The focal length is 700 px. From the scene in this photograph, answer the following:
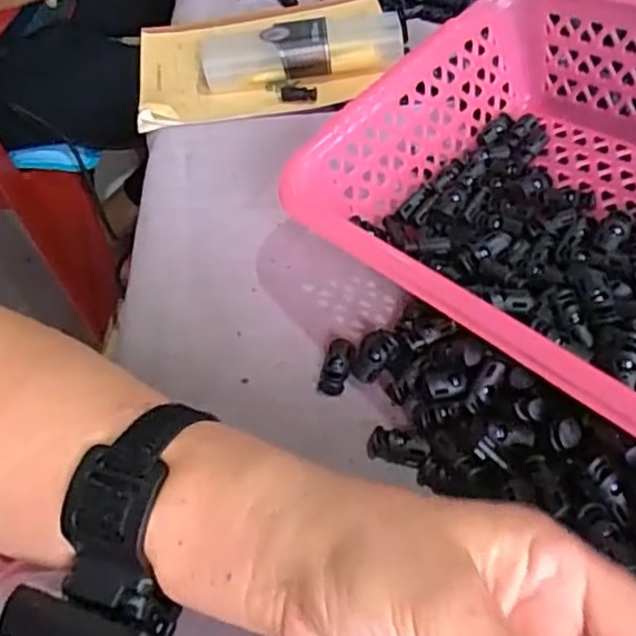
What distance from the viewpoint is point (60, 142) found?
2.595 ft

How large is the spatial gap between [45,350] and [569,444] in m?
0.231

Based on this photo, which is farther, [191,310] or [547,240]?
[191,310]

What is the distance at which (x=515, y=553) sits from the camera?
0.228 m

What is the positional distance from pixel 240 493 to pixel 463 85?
279mm

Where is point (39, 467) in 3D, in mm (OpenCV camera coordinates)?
(-106, 54, 288)

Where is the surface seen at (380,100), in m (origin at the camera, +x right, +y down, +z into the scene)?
(0.036, -0.125, 0.385)

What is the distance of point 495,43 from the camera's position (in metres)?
0.414

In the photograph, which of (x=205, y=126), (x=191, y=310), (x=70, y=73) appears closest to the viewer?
(x=191, y=310)

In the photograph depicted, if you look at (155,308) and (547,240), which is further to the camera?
(155,308)

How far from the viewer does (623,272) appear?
317mm

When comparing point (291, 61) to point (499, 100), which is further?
point (291, 61)

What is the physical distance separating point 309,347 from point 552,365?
153 millimetres

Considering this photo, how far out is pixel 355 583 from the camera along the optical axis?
0.723ft

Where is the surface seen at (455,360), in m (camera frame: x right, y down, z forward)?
(0.066, 0.018, 0.341)

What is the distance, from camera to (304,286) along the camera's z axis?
1.327ft

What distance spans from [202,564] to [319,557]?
5.2cm

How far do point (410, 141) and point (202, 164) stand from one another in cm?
15.1

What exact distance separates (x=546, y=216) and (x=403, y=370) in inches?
4.62

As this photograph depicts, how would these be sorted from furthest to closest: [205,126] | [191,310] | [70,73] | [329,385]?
[70,73] → [205,126] → [191,310] → [329,385]

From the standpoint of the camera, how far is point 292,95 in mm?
514

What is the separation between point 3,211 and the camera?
840mm

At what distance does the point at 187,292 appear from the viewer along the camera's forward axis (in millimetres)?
410
